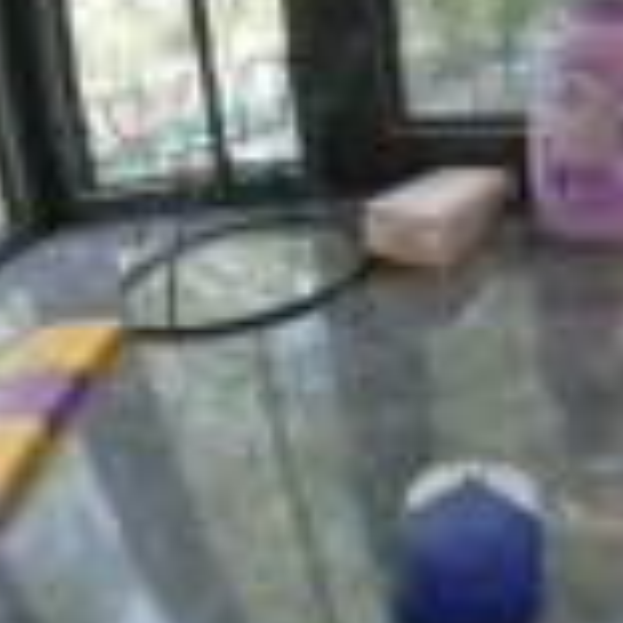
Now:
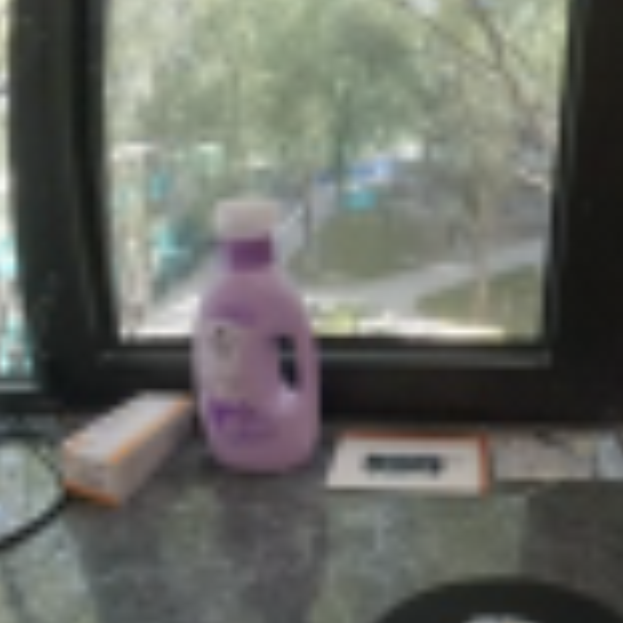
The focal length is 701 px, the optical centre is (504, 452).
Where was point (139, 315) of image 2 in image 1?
[431, 94]
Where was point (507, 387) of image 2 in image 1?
out of view
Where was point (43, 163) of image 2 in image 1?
out of view
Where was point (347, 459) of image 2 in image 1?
out of view
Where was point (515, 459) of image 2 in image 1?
out of view
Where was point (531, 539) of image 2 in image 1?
out of view
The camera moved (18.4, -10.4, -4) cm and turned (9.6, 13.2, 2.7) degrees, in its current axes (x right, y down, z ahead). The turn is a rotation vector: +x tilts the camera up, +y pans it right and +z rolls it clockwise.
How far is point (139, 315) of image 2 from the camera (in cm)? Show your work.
Same point in image 1: (431, 94)
Lens distortion: too large to triangulate
Depth by eye ≈ 76.8 cm
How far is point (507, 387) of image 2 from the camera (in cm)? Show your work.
Same point in image 1: out of view, so can't triangulate
Depth by eye ≈ 79.1 cm
